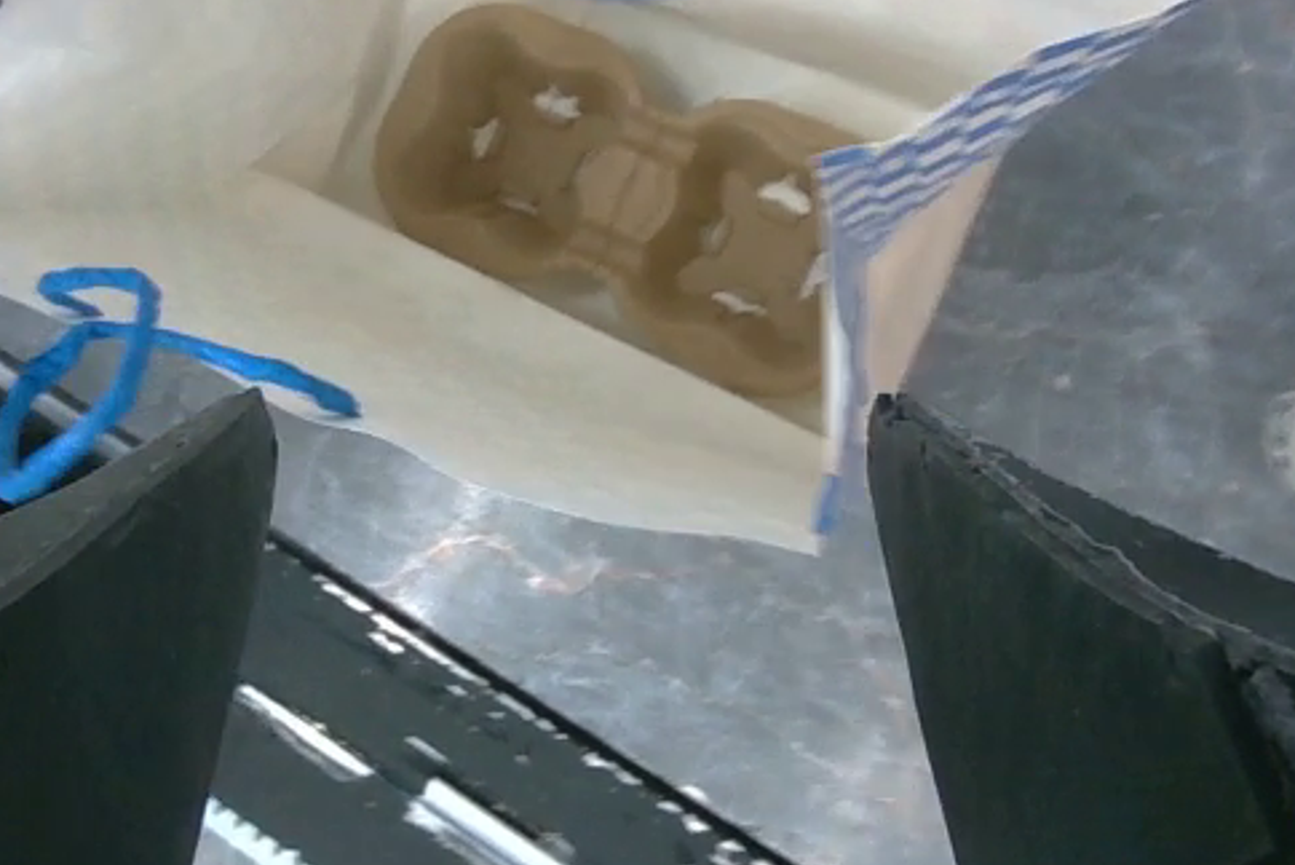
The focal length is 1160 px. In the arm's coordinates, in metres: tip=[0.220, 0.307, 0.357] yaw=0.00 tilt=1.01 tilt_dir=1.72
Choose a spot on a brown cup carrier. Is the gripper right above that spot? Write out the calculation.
Brown cup carrier: pixel (541, 178)
Spot straight below the gripper: (762, 415)
Offset right in the picture ~ -0.091 m
Offset up in the picture ~ 0.099 m
Picture right, in the arm's axes = (cos(yaw), sin(yaw)) = (cos(0.00), sin(0.00)) = (1.000, 0.000)
Picture up, in the arm's axes = (-sin(yaw), cos(yaw)) = (0.000, 1.000)
Move = offset right * picture right + offset up * picture up = -0.091 * (1.000, 0.000) + 0.099 * (0.000, 1.000) = (-0.091, 0.099) m
Goal = tip + move = (0.220, 0.307) + (-0.091, 0.099) = (0.129, 0.406) m
Distance to move = sqrt((-0.091)**2 + 0.099**2) = 0.134 m
Lined up (within 0.02 m)? 0.134 >= 0.02, so no
